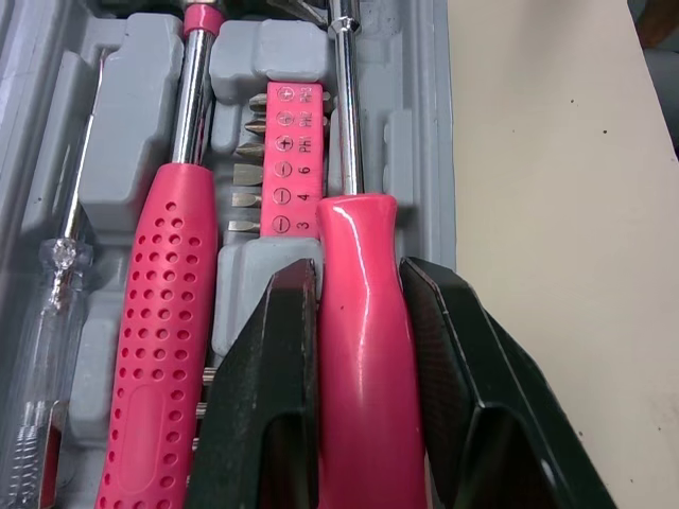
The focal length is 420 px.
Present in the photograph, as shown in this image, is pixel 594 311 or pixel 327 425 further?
pixel 594 311

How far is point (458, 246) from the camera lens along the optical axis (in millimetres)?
123

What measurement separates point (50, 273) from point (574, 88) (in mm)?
164

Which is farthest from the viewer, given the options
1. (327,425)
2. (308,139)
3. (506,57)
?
(506,57)

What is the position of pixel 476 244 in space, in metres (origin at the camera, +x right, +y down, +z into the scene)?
(0.041, -0.003, 0.123)

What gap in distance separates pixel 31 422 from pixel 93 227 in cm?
4.7

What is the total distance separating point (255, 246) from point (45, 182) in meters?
0.056

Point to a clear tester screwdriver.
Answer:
(47, 317)

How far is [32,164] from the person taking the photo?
10.2 centimetres

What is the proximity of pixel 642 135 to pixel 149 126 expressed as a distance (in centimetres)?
14.8

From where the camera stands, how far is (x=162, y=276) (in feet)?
0.302

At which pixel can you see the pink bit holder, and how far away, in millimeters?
(292, 160), 104 millimeters

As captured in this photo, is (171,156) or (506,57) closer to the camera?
(171,156)

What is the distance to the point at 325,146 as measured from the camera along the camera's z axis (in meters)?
0.111

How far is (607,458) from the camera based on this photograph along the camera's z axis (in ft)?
0.361

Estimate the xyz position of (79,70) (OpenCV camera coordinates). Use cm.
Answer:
(-7.1, -5.0, 11.1)

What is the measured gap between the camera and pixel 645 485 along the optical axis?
0.355 feet

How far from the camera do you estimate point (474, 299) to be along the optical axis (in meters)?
0.075

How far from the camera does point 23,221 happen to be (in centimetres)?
9.8
